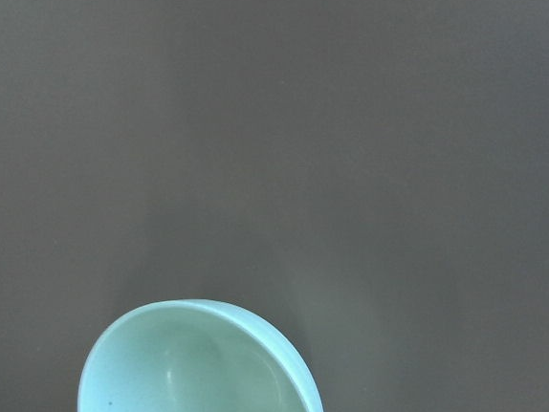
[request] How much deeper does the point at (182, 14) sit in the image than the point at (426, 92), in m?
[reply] 0.045
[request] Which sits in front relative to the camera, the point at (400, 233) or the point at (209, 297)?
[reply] point at (400, 233)
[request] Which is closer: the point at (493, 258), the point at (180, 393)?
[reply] point at (493, 258)
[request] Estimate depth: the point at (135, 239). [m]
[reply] 0.275
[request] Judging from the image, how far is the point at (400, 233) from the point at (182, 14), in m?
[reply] 0.172
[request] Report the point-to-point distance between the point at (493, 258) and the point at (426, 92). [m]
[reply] 0.084
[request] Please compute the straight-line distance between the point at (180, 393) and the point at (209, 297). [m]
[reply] 0.054
